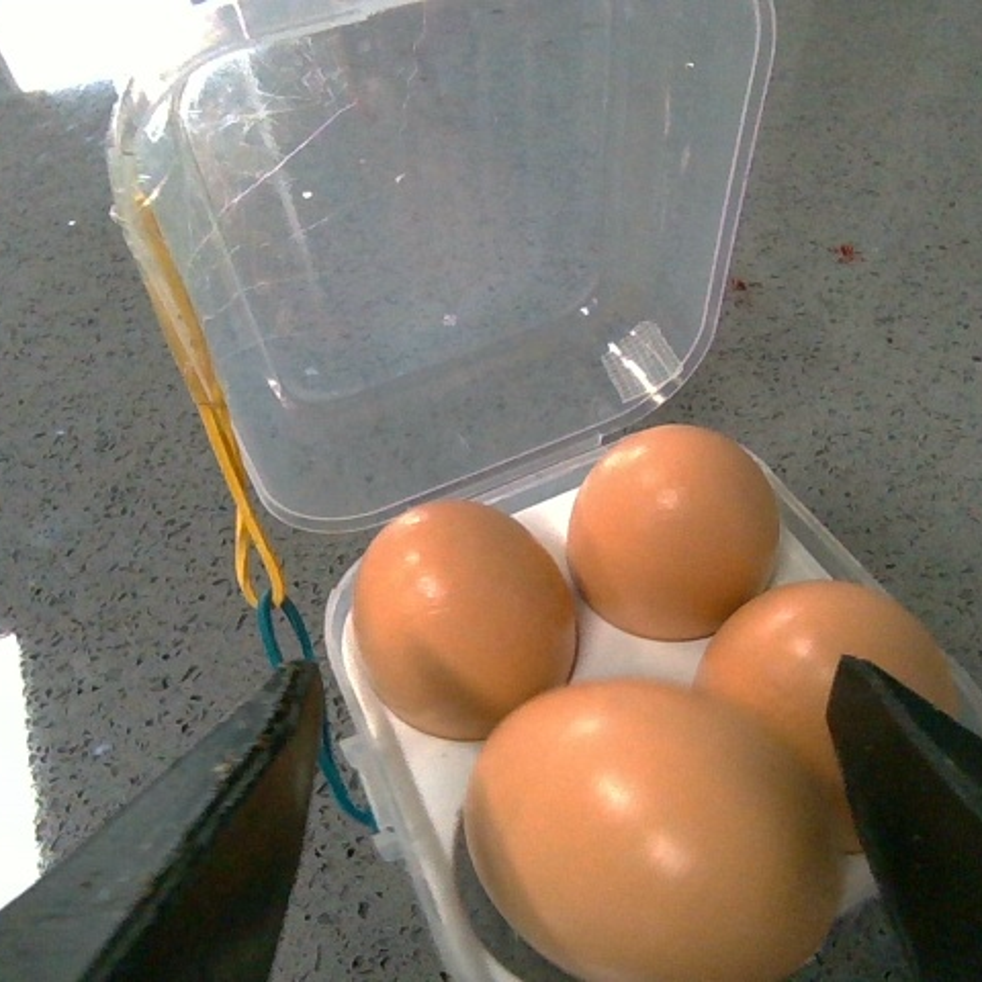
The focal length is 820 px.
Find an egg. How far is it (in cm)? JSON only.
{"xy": [649, 839], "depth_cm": 9.7}
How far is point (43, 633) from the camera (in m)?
0.214
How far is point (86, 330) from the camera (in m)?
0.307
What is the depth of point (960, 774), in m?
0.077
